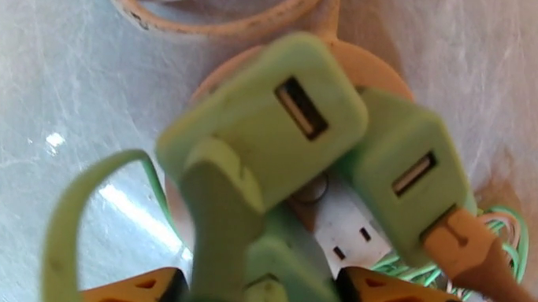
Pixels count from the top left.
What's the left-right separation from the fingertips to the round white socket at <348, 228>? Roughly is fine.
Right 3 cm
